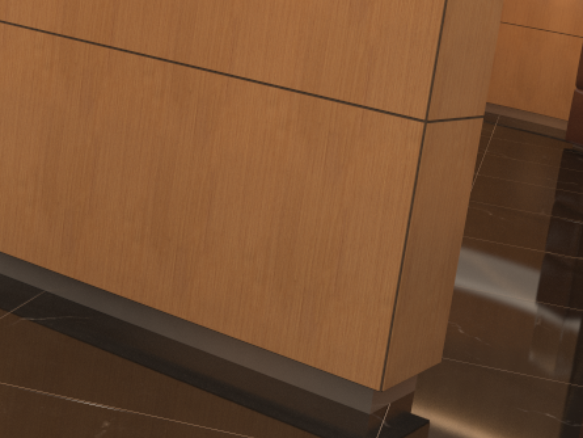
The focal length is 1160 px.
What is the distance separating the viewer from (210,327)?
12.7 ft

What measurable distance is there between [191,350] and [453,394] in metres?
0.88

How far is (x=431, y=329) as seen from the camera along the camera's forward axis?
3744mm

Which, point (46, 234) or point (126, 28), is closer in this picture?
point (126, 28)

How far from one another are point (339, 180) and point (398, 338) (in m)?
0.51

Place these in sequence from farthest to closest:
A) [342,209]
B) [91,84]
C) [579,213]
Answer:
[579,213]
[91,84]
[342,209]

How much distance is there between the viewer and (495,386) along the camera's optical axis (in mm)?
4032

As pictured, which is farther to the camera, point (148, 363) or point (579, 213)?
point (579, 213)

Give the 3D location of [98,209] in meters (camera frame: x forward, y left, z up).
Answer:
(4.09, 0.66, 0.04)

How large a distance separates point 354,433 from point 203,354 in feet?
2.24

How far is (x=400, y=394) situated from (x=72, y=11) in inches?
67.7

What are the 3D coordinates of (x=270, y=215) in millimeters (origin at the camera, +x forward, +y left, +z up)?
(3696, 65, 12)

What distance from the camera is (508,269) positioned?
18.4ft

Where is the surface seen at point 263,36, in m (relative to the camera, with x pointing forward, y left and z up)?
(3.63, 0.09, 0.57)

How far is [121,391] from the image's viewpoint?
11.7 feet

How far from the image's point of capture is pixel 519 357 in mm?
4360

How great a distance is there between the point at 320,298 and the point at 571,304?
1927 mm

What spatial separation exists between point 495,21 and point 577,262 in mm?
2648

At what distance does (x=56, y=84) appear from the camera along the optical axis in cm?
414

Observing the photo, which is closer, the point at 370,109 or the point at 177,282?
the point at 370,109

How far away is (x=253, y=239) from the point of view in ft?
12.3

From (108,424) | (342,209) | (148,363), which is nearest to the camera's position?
(108,424)

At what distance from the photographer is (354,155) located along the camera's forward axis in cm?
350
